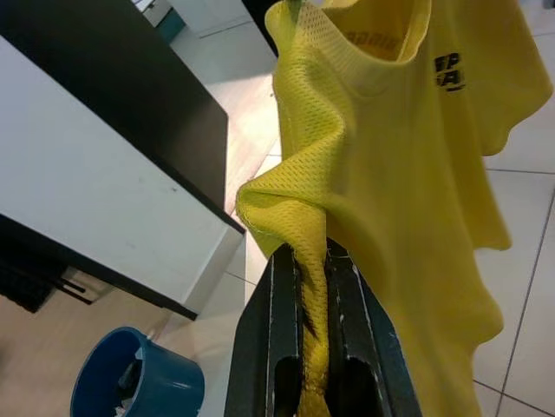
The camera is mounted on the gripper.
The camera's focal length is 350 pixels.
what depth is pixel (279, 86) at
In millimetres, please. 111 millimetres
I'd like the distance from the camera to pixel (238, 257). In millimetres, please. 1292 millimetres
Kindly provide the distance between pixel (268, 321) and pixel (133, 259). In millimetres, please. 1080 millimetres
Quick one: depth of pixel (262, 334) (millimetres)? 69 millimetres
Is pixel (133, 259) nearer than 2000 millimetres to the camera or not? yep
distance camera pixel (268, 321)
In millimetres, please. 71 millimetres
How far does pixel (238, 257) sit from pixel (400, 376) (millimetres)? 1250 millimetres
